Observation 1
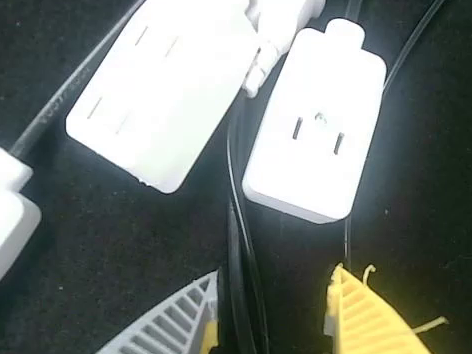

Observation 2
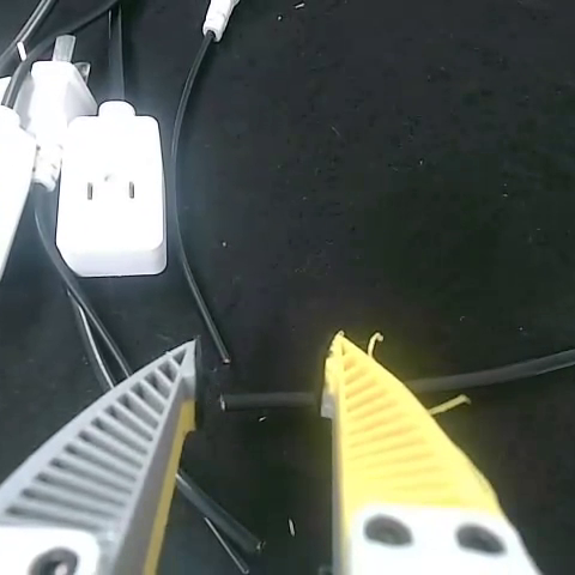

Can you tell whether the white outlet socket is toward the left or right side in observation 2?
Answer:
left
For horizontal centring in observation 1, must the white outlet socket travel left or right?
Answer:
left
